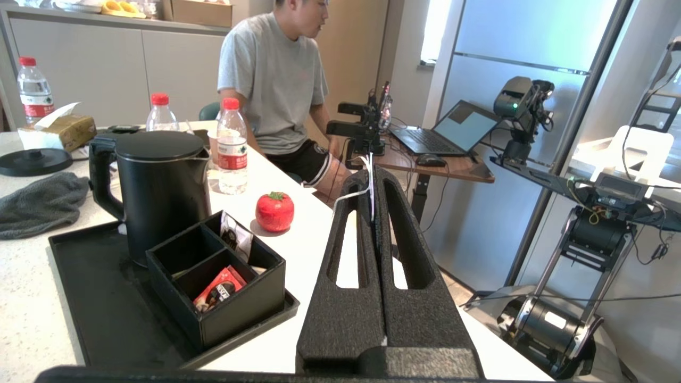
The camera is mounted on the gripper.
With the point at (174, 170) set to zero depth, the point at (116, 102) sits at 1.5 m.
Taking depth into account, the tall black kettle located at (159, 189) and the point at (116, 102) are 1.9 m apart.
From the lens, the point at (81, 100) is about 1.9 m away.
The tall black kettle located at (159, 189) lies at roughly 0.5 m from the camera.
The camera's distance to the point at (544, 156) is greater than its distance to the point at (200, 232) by 0.9 m.
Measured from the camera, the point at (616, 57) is 1.3 m away.
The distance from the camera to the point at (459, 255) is 1.8 m.
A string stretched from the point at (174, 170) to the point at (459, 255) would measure 1.6 m.
